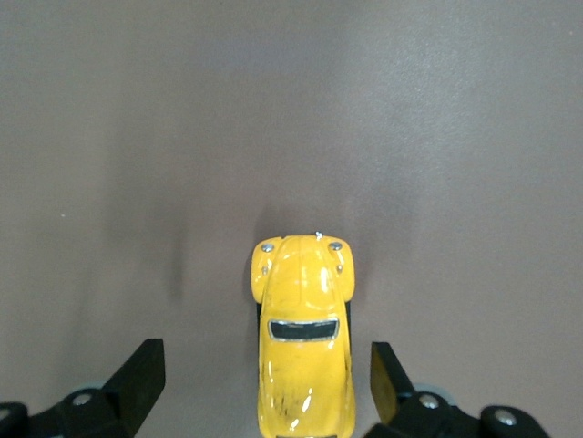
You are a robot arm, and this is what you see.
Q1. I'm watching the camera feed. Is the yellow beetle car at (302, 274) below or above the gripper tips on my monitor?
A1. Above.

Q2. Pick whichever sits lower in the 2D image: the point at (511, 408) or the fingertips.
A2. The point at (511, 408).

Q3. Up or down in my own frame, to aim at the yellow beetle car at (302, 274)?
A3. Up.

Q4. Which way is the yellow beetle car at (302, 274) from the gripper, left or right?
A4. Right.

